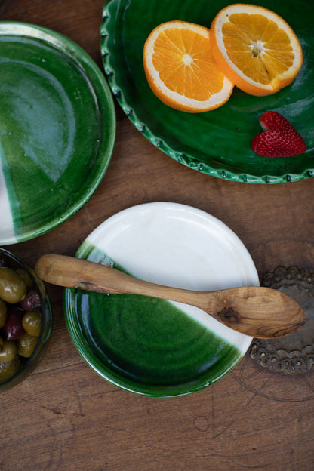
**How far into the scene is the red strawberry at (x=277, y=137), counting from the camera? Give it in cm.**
35.6 cm

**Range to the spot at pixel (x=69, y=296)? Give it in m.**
0.366 m

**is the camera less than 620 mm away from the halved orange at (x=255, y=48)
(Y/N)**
Y

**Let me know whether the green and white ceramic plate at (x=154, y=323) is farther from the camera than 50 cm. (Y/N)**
N

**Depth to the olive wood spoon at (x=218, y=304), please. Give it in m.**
0.356 m

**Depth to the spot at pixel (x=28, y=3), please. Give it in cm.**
39.1 cm

